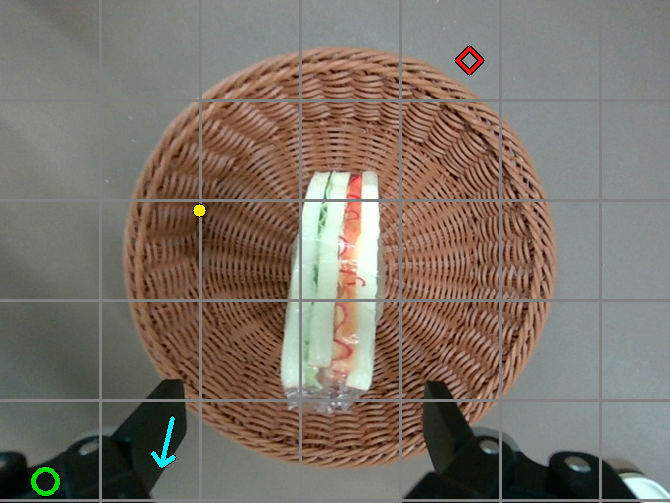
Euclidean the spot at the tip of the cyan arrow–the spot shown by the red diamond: 31 cm
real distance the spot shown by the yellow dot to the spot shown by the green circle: 23 cm
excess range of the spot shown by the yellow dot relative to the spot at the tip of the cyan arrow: 18 cm
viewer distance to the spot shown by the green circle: 10 cm
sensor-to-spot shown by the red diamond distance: 30 cm
